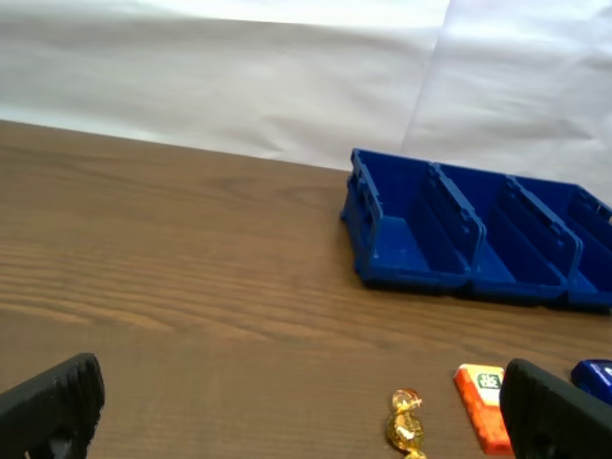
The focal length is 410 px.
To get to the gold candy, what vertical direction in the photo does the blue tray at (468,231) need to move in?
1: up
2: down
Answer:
2: down
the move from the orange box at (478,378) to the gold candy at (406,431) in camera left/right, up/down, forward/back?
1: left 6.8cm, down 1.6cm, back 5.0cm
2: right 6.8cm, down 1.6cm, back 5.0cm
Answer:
1: left 6.8cm, down 1.6cm, back 5.0cm
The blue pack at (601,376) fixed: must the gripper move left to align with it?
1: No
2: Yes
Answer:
1: No
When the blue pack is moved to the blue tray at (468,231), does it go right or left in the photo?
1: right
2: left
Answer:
2: left
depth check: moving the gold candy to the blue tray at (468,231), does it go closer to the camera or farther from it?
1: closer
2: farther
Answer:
2: farther
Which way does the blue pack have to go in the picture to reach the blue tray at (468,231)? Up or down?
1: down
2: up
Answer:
2: up
